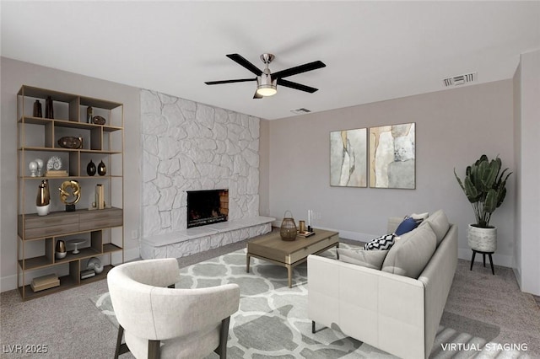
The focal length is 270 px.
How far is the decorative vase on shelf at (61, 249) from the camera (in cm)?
314.6
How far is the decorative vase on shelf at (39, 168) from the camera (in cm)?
309.2
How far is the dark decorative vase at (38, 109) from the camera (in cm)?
302.9
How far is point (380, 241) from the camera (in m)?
2.438
